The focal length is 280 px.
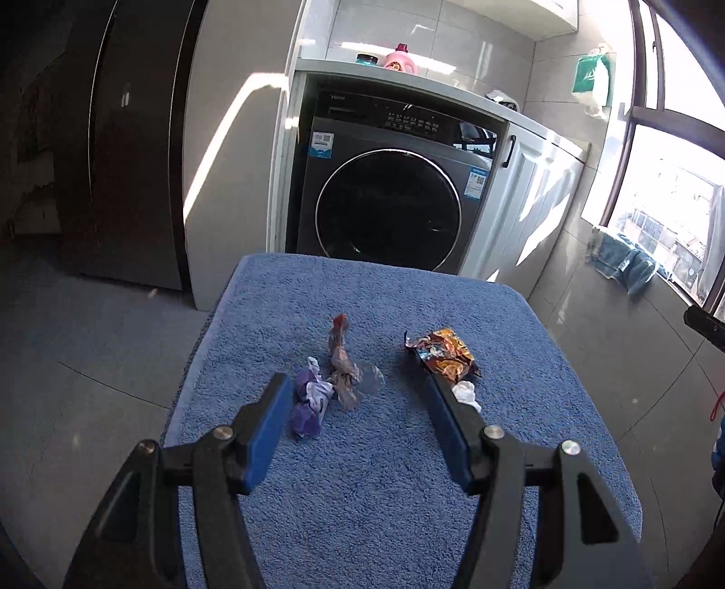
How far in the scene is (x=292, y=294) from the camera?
1.356ft

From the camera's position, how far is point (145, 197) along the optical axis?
0.759m

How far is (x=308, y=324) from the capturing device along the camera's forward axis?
0.363 m

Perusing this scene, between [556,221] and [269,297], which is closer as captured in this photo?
[269,297]

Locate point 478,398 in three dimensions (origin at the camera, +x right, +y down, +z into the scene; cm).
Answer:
(14.9, 11.6, 30.9)

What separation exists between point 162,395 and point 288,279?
644mm

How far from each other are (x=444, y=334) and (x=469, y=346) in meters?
0.073

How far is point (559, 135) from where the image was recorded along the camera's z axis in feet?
2.225

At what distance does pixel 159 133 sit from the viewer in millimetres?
628

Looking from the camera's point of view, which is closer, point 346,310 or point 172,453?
point 172,453

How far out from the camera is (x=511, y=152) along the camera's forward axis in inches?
29.21

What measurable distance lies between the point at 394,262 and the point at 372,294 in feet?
1.755

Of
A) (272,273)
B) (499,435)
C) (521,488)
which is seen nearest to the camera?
(521,488)

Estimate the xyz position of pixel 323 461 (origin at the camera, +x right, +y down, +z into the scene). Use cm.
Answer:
(-3.2, 14.1, 22.3)

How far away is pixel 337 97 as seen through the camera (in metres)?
0.661

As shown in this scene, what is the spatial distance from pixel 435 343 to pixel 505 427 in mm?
141

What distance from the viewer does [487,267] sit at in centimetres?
102.8

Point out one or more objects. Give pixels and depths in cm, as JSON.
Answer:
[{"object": "orange-and-brown printed snack packet", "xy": [447, 356], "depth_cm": 31.8}, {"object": "small white paper wad", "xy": [466, 392], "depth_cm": 27.4}, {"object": "table", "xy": [362, 489], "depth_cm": 20.6}]
